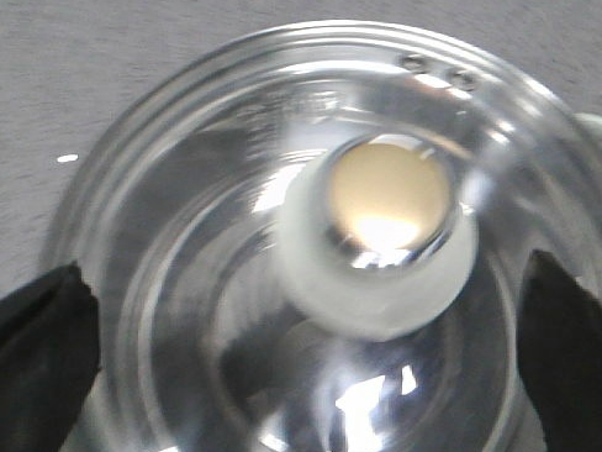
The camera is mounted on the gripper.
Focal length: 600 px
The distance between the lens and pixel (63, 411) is 9.2 centimetres.
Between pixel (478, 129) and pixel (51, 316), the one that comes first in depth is pixel (51, 316).
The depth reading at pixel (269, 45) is 27.7 centimetres.
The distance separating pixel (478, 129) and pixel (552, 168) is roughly 3.9 centimetres.
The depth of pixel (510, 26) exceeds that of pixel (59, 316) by 38.8 centimetres.
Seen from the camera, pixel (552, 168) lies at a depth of 26.6 centimetres.
